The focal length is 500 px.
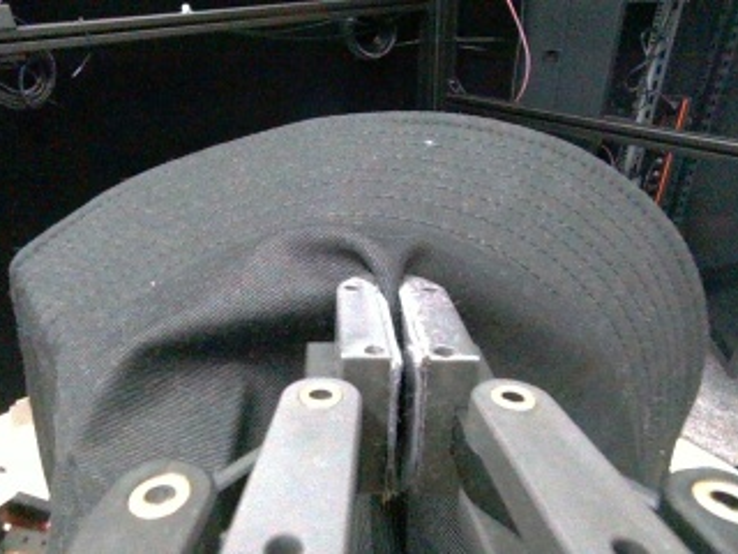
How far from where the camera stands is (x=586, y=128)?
1.213 metres

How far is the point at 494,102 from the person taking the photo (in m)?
1.382

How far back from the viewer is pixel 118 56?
39.56 inches

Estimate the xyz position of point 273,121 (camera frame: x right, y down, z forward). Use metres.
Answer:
(-0.253, -0.409, 1.303)

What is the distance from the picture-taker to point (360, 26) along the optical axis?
136.1 cm

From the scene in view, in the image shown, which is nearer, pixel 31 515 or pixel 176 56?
pixel 31 515

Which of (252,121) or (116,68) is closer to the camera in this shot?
(116,68)

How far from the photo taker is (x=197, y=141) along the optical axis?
119.4cm

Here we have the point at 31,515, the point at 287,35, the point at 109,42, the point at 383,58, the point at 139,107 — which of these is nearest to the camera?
the point at 31,515

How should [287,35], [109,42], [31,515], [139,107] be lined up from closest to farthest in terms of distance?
[31,515] < [109,42] < [139,107] < [287,35]

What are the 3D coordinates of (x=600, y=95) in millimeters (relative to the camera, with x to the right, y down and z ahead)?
(558, -438, 1246)

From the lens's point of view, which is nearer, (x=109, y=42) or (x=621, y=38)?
(x=109, y=42)

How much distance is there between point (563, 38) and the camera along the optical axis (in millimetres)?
1263

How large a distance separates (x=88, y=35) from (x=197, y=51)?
10.27 inches

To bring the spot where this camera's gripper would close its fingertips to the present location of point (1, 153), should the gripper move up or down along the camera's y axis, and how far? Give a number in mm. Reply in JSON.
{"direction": "up", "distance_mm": 249}

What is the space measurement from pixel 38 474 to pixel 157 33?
85.5 centimetres

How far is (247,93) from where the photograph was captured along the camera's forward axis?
123.2 centimetres

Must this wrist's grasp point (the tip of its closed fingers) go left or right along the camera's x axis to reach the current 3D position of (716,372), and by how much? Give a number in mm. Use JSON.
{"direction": "right", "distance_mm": 1008}

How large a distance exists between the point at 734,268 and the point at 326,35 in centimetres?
124.0

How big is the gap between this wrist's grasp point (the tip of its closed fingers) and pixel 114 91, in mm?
1133

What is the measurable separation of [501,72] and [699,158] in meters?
0.572

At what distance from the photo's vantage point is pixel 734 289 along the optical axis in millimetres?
1378

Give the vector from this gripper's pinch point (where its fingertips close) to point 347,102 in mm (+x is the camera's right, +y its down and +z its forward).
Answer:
(-66, -501, 1310)

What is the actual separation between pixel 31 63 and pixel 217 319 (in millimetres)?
1075

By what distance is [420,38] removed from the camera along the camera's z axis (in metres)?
1.443

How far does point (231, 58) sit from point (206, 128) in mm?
174

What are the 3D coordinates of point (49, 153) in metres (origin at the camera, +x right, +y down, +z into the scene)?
(-0.660, -0.255, 0.987)
